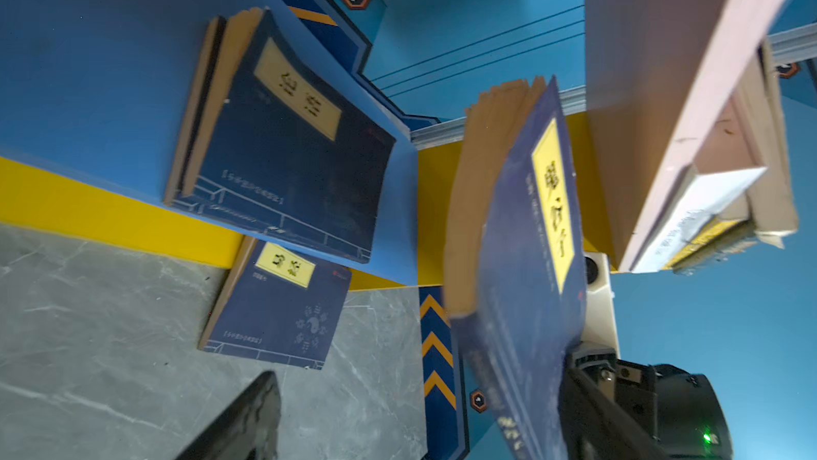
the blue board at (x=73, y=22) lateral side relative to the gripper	left
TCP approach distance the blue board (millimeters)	132
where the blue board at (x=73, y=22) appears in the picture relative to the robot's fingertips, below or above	above
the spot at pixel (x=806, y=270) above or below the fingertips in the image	above
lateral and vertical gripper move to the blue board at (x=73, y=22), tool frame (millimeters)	left: 173, up: 81
